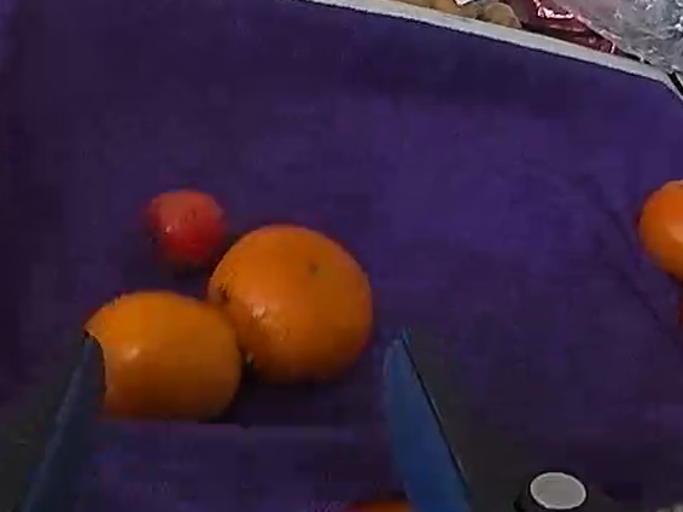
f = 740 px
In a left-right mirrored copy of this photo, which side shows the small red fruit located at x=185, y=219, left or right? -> Right.
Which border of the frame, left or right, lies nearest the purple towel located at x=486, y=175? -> Right.
